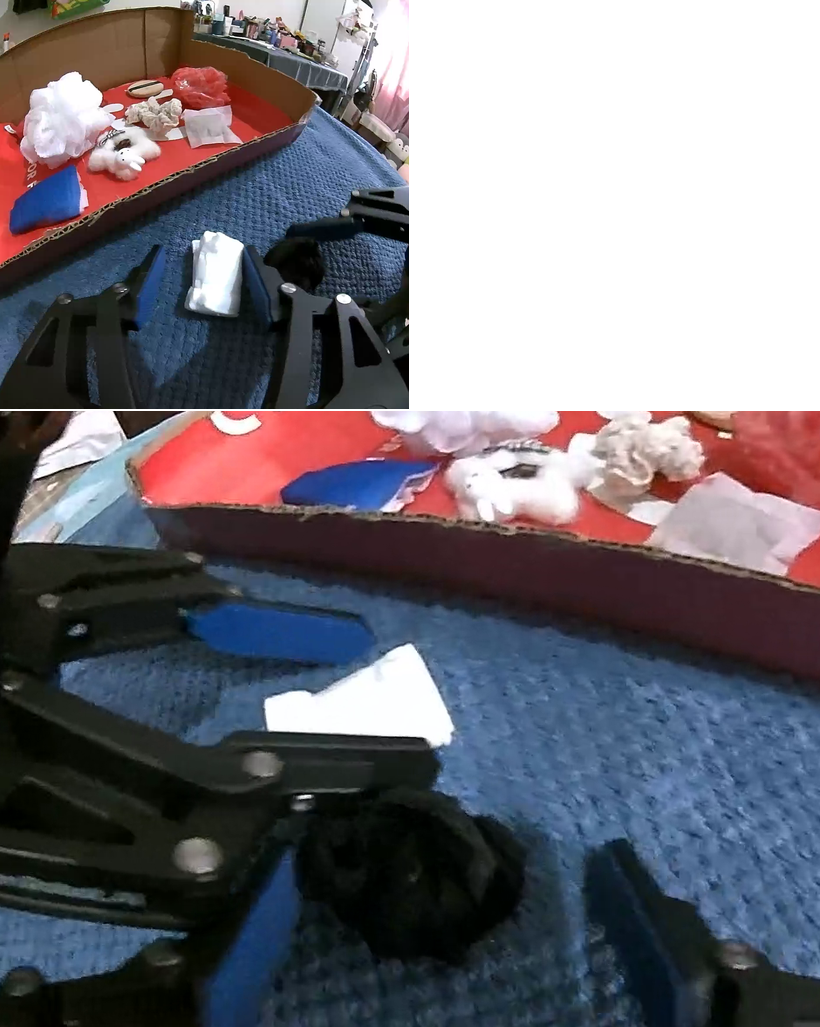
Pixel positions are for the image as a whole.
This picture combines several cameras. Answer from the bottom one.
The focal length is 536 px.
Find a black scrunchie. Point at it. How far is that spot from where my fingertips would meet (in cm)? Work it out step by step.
Where the fingertips would meet: pixel (449, 857), depth ≈ 12.9 cm
Black scrunchie: pixel (413, 874), depth ≈ 10.0 cm
Ahead = object depth - fingertip depth = 10.0 - 12.9 = -2.9 cm
Right of the fingertips ≈ -0.7 cm
Down from the fingertips ≈ -0.5 cm
Straight-line distance = √(ahead² + right² + down²) = √((-2.9)² + (-0.7)² + (-0.5)²) = 3.0 cm
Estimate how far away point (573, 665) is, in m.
0.157
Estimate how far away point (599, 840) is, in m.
0.122
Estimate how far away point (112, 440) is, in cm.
85.4
